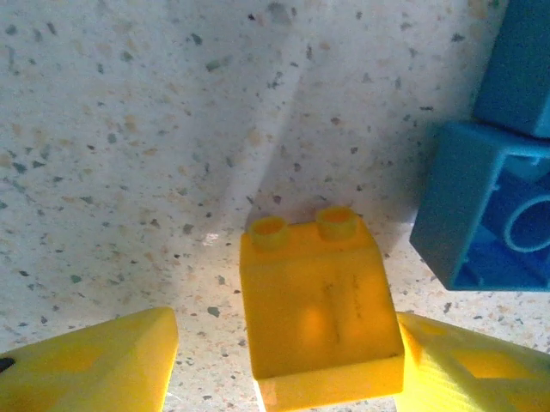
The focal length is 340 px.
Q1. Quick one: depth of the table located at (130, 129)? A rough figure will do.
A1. Maybe 7 cm.

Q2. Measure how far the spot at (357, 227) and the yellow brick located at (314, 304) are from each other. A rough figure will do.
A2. About 2 cm apart.

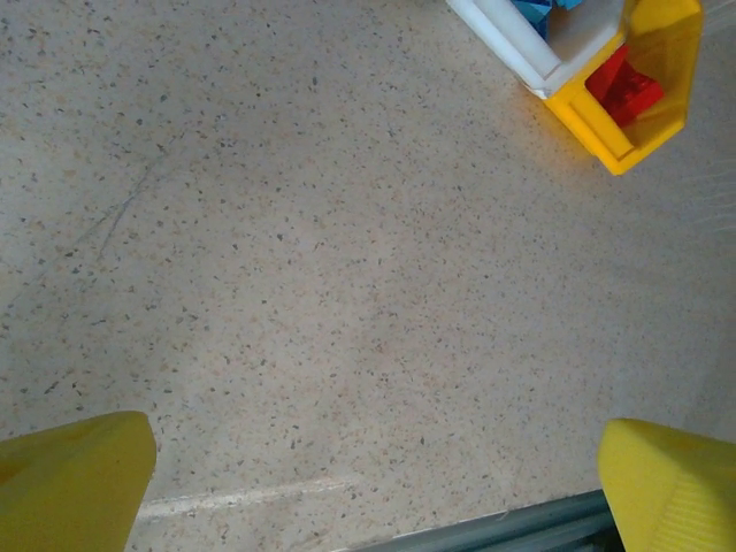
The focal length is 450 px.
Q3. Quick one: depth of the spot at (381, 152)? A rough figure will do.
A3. Maybe 31 cm.

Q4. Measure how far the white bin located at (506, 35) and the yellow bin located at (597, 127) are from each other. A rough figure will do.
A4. About 13 cm apart.

